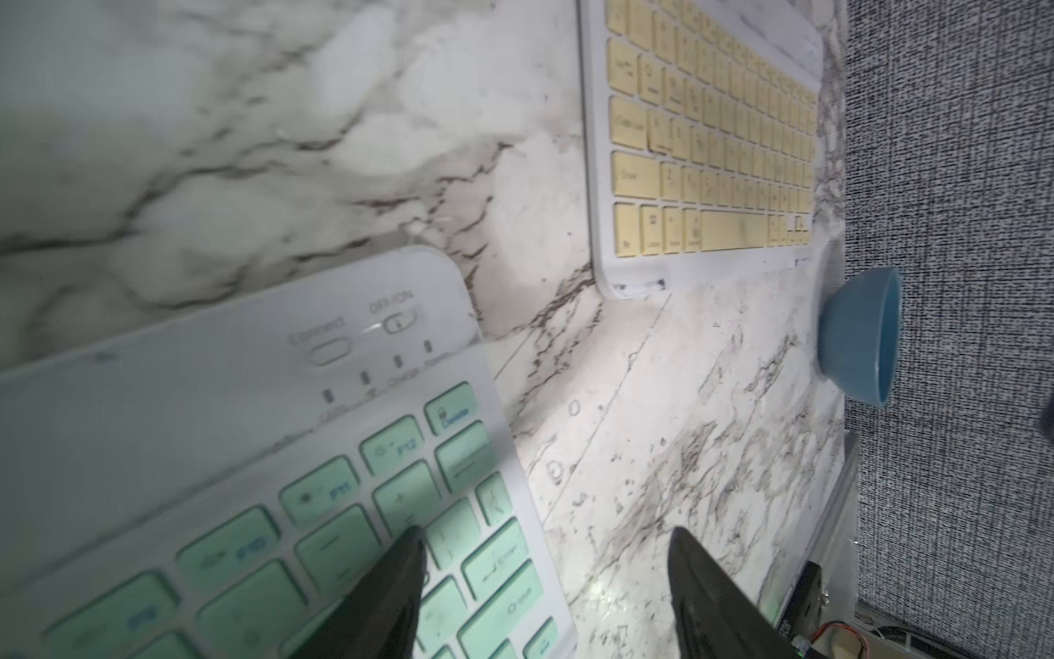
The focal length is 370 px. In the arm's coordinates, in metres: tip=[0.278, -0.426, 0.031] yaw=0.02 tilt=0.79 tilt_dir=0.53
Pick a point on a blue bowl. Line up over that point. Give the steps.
Blue bowl: pixel (862, 310)
Going straight down, the gripper lands at: (500, 514)
Offset right in the image ≈ 0.348 m
Offset up in the image ≈ 0.043 m
Image right, in the arm's axes = (cos(yaw), sin(yaw)) = (cos(0.02), sin(0.02)) = (1.000, 0.020)
Image up, in the arm's axes = (-sin(yaw), cos(yaw)) = (-0.020, 1.000)
Move = offset right · image right + offset up · image up = 0.348 · (1.000, 0.020) + 0.043 · (-0.020, 1.000) = (0.347, 0.050) m
Target = tip + move = (0.278, -0.426) + (0.347, 0.050) = (0.625, -0.376) m
Length of the move = √(0.347² + 0.050²) = 0.351 m
Lined up before the move (within 0.02 m)? 0.351 ≥ 0.02, so no
